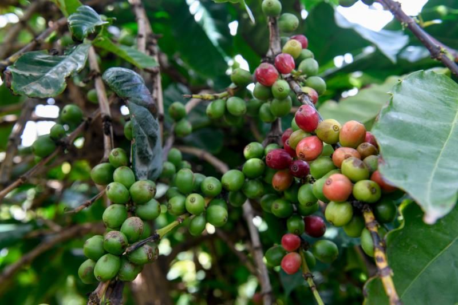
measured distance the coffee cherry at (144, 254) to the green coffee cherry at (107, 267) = 2 cm.
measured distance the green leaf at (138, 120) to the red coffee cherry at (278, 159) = 8 cm.
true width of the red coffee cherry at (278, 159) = 1 cm.
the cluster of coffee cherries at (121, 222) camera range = 32 cm.
